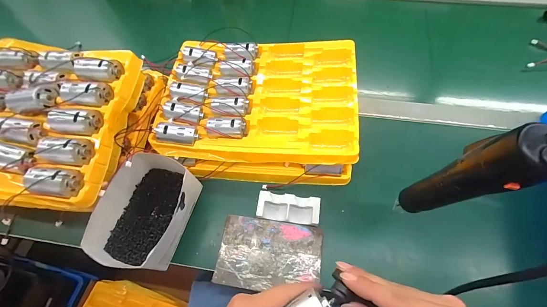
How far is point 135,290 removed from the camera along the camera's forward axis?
80.3 cm

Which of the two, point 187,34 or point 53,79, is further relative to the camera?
point 187,34

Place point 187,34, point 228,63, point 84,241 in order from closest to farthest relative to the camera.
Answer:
1. point 84,241
2. point 228,63
3. point 187,34

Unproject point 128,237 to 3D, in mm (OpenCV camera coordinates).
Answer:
(-217, 125, 400)

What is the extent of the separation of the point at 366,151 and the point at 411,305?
0.341 metres

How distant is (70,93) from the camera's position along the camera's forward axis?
0.370 m

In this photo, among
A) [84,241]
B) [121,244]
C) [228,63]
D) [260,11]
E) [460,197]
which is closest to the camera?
[460,197]

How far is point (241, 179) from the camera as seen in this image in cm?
45.3

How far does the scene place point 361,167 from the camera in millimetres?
510

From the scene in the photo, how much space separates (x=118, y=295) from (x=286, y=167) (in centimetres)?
70.8

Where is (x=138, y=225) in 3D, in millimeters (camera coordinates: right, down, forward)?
(-208, 111, 415)

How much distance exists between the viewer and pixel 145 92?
47.1 centimetres

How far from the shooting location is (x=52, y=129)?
36.7 centimetres

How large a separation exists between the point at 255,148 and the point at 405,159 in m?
0.276

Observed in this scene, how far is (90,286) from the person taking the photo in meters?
0.785

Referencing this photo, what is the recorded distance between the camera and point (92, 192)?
353 millimetres

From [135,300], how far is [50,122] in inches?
25.59

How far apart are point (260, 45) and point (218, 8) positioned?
1.229 feet

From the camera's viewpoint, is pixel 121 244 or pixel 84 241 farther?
pixel 121 244

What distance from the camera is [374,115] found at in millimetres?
500

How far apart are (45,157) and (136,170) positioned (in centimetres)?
11.1

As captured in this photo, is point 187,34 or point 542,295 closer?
point 542,295

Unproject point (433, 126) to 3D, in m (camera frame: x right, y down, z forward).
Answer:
(0.276, -0.047, 0.463)
